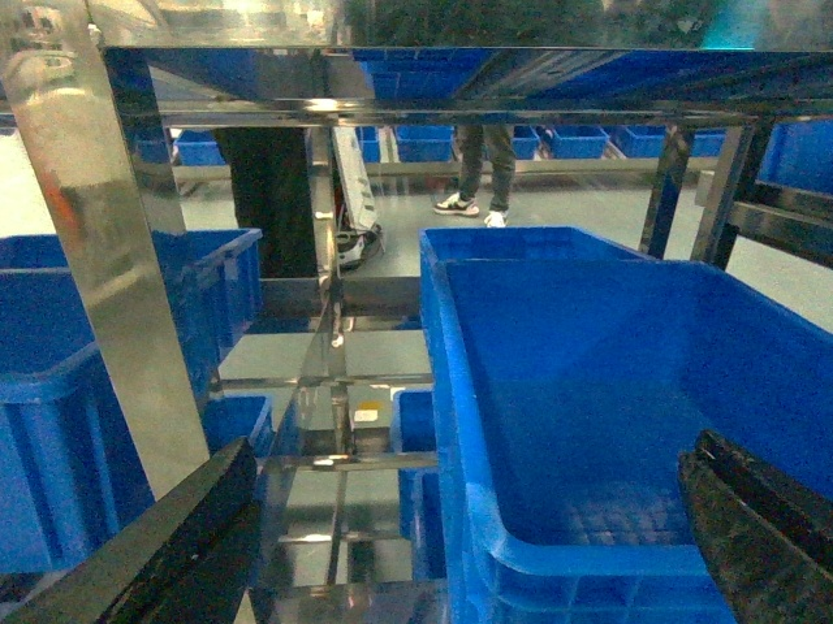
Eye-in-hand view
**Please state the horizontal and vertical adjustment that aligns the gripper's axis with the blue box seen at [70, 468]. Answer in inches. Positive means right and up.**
(-10.2, -8.1)

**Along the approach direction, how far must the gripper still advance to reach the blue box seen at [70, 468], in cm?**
19.5

